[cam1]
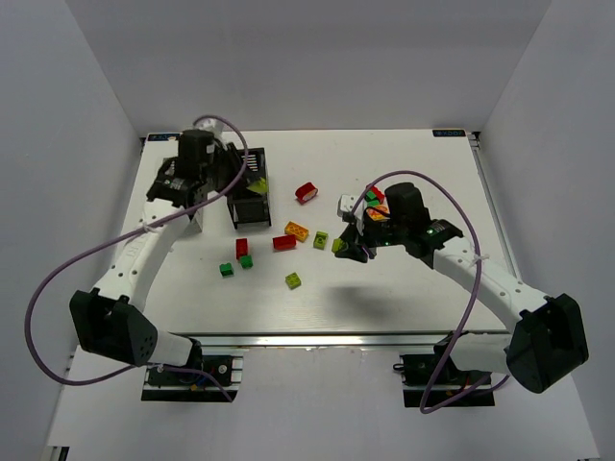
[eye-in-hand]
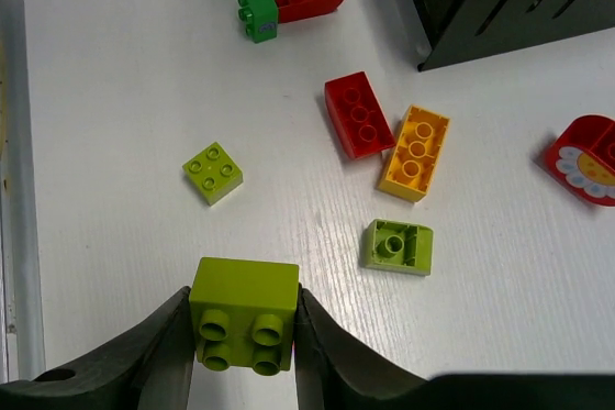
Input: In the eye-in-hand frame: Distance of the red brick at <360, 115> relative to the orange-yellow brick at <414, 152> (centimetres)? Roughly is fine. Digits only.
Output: 5
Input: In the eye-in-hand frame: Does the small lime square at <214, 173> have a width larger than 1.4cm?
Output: yes
